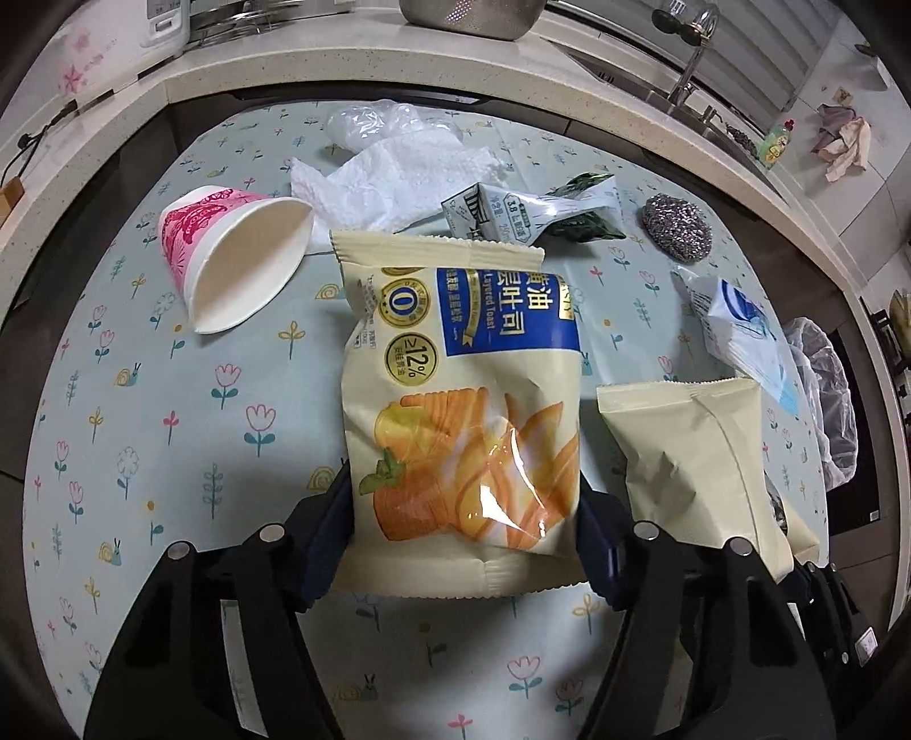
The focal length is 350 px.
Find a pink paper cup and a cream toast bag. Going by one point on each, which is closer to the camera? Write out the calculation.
Pink paper cup: at (232, 247), depth ≈ 13.0 cm
Cream toast bag: at (463, 368), depth ≈ 9.9 cm
Compare the depths: 9.9 < 13.0
Closer: cream toast bag
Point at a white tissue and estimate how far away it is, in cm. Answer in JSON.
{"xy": [397, 183], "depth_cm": 20.6}
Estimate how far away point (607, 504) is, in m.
0.088
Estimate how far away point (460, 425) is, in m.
0.096
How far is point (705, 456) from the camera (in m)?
0.121
